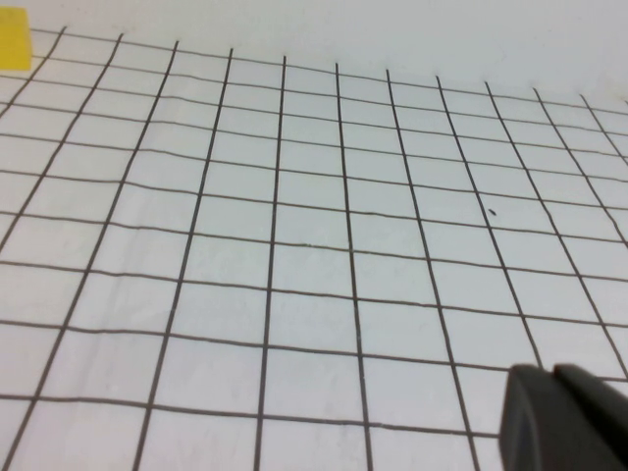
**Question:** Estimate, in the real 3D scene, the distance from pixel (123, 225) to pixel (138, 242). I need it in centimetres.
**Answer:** 1.9 cm

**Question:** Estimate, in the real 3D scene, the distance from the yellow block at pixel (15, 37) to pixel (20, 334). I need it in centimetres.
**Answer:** 27.9 cm

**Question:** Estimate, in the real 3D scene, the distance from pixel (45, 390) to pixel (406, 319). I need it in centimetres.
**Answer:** 19.8 cm

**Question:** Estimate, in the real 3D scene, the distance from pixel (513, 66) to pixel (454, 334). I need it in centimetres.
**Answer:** 35.3 cm

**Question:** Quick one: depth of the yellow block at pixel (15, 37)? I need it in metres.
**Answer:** 0.468 m

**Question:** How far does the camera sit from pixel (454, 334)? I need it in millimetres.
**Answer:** 352 mm

